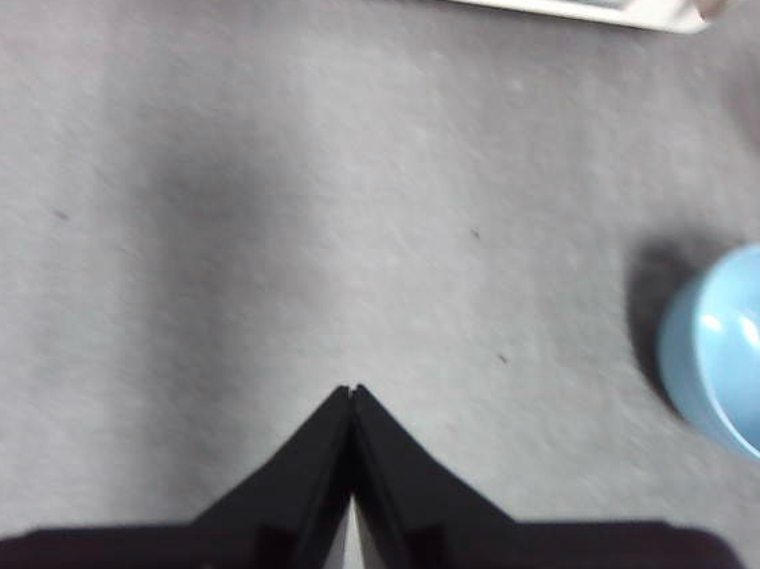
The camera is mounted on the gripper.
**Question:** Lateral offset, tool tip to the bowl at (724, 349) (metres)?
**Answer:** 0.226 metres right

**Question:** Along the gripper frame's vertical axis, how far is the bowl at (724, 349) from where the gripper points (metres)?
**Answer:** 0.098 metres down

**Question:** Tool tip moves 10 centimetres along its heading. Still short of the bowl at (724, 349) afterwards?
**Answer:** yes

